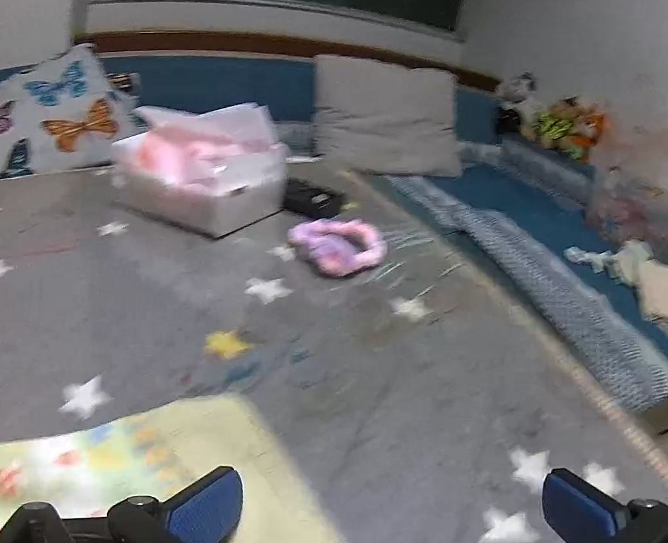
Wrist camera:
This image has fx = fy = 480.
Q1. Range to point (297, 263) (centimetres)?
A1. around 32.7 cm

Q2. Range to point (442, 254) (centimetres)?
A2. around 37.6 cm

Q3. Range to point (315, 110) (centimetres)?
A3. around 182.6 cm

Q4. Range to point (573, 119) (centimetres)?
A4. around 187.2 cm

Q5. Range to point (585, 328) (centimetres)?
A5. around 103.0 cm

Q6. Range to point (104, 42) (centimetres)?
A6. around 172.7 cm

